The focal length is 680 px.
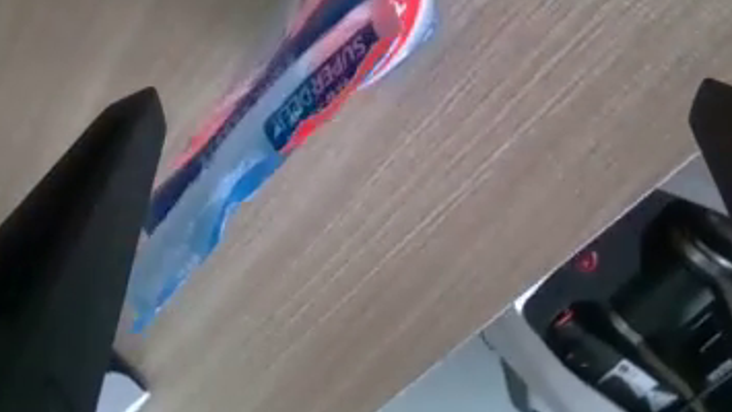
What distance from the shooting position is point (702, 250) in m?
0.86

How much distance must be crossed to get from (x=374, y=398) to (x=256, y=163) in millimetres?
240

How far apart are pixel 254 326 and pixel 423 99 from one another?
0.609ft

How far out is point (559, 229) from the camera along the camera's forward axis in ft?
1.11

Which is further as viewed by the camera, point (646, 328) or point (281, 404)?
point (646, 328)

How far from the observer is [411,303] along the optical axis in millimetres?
382

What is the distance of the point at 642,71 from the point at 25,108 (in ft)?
1.16

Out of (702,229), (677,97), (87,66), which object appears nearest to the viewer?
(677,97)

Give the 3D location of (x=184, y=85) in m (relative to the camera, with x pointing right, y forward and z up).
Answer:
(-0.100, 0.366, 0.066)

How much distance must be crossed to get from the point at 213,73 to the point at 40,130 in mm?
135

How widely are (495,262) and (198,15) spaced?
203mm

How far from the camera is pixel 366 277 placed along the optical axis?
0.38 metres

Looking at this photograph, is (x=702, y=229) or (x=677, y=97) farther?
(x=702, y=229)

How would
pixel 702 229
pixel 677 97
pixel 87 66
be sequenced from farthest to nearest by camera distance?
pixel 702 229
pixel 87 66
pixel 677 97

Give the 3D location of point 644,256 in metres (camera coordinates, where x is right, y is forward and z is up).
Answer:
(0.368, 0.892, -0.066)

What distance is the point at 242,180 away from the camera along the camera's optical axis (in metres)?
0.23

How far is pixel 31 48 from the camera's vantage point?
15.37 inches

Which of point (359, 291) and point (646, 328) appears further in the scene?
point (646, 328)

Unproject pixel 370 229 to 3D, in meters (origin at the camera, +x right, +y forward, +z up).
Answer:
(0.002, 0.369, -0.013)

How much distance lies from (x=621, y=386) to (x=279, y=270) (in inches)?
28.99

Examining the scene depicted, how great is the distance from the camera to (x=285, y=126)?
21.2 centimetres

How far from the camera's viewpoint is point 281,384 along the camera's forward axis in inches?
17.19

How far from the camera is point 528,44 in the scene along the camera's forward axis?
30.3 cm
